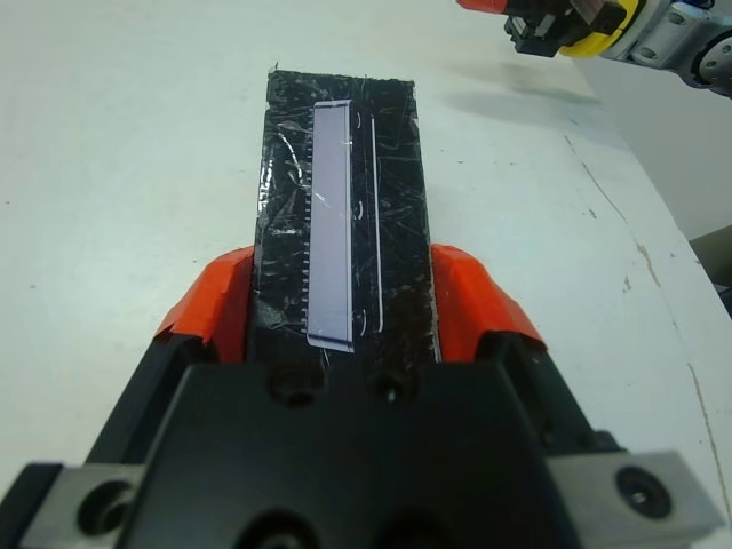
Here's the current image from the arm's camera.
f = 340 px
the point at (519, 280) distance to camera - 17.5 centimetres
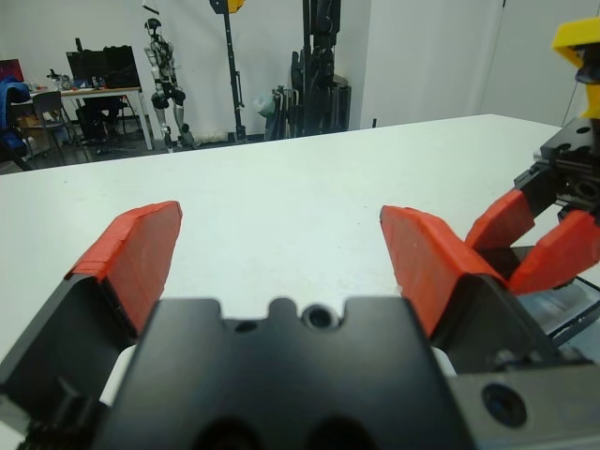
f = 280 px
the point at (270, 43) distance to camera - 252.1 centimetres
